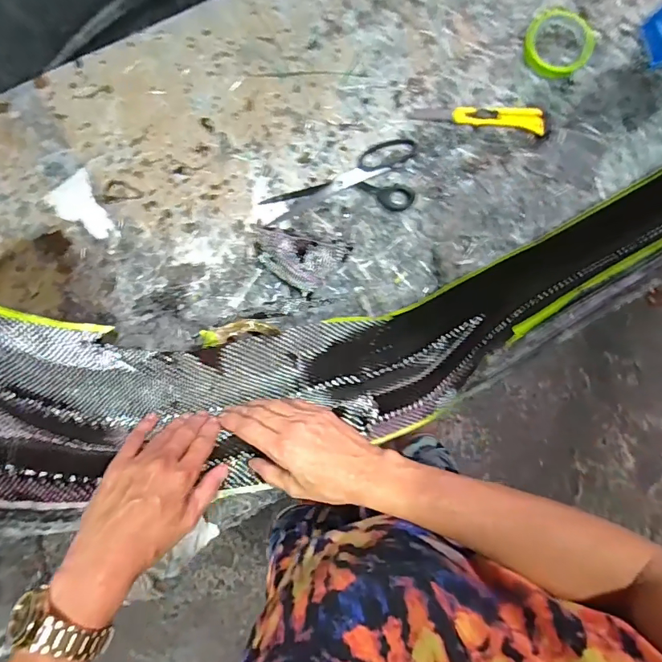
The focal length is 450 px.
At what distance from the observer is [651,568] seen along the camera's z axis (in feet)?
1.021

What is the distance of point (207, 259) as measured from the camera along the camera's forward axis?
645mm

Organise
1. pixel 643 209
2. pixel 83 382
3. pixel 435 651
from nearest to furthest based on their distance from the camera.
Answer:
pixel 435 651, pixel 83 382, pixel 643 209

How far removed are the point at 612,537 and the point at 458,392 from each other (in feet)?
0.784

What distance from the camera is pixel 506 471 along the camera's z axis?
143.7 centimetres

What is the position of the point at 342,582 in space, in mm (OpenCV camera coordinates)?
(10, 220, 392)

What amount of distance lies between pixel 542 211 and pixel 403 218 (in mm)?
209

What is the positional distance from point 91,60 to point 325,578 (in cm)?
73.3

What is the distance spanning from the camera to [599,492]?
144.4 cm

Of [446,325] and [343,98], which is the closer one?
[446,325]

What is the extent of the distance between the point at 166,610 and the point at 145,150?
1.314 meters

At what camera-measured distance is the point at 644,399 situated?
4.882ft

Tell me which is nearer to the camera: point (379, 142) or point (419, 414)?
point (419, 414)

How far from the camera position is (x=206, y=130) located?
0.645 meters

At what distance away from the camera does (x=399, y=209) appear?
2.158 feet

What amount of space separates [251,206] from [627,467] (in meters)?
1.478

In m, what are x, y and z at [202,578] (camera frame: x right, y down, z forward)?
(-0.383, 0.739, 1.341)

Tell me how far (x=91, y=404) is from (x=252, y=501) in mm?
298

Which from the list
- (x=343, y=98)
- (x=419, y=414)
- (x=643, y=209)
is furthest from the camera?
(x=343, y=98)

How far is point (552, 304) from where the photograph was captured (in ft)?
2.040

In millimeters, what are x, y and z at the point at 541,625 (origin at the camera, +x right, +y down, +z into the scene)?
(134, 188, 285)

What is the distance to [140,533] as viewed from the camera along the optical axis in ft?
1.141

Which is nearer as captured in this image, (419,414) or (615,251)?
(419,414)
